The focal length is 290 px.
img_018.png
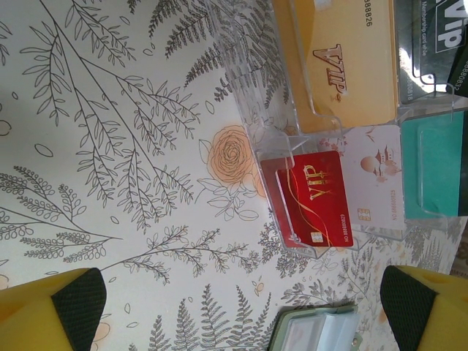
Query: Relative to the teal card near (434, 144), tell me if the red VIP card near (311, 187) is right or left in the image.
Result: left
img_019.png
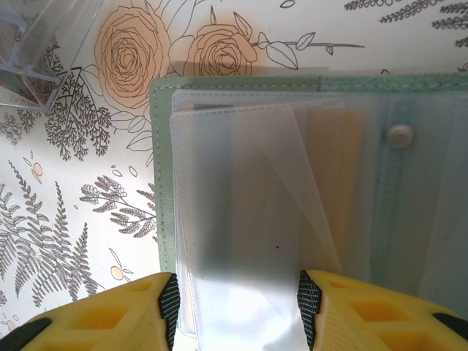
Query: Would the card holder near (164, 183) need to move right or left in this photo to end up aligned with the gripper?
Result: right
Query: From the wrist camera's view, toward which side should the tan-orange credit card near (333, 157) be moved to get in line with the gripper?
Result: left
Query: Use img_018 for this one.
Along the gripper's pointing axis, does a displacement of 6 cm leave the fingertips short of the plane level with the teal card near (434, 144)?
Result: yes
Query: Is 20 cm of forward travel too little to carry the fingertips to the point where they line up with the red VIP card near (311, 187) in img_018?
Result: no
